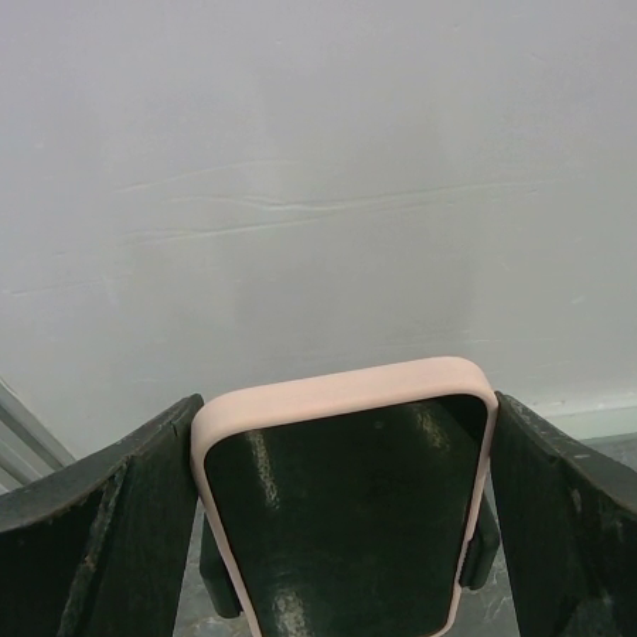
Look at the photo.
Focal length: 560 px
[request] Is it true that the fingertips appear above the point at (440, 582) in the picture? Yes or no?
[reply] Yes.
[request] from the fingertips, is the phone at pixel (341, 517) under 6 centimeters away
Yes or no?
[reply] Yes.
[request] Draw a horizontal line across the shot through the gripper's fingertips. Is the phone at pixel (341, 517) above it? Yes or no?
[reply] No.
